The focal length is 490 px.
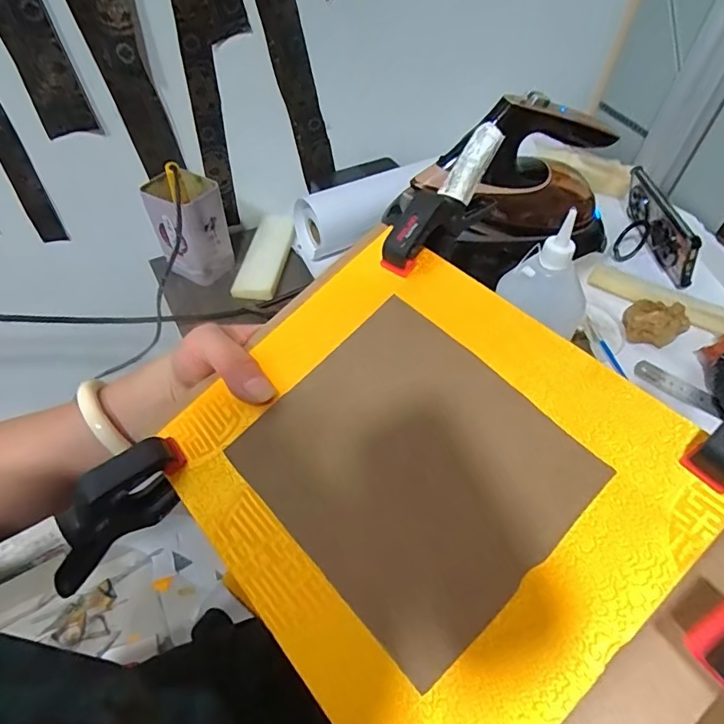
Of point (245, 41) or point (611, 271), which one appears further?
point (611, 271)

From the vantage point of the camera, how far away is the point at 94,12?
1.408 feet

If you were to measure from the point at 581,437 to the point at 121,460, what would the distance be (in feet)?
0.783

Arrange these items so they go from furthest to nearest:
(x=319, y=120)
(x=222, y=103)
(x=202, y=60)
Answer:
1. (x=319, y=120)
2. (x=222, y=103)
3. (x=202, y=60)

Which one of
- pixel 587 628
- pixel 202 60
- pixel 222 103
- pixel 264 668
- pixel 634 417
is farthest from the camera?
pixel 222 103

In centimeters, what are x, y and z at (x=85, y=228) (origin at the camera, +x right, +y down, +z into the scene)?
(-32.2, -15.6, 57.7)

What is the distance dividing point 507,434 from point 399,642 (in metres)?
0.108

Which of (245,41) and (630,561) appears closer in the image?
(630,561)

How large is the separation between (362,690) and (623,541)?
130 mm

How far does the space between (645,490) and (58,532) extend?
0.948 ft

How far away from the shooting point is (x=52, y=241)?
561mm

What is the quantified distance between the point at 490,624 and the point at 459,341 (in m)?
0.142

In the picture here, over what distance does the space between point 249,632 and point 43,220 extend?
489 mm

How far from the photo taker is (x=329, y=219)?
2.098 ft

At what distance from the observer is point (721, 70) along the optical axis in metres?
0.645

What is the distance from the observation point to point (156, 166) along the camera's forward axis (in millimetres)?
572

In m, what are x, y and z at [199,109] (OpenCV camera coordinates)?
(-0.178, -0.278, 0.544)

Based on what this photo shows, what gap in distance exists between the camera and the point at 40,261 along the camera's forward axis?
22.02 inches

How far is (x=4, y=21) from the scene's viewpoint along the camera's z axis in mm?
397

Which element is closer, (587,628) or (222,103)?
(587,628)

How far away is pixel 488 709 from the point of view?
0.200m

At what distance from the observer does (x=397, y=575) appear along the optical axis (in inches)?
9.19

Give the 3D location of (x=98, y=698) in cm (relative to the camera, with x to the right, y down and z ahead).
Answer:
(-11.8, 15.0, 22.1)
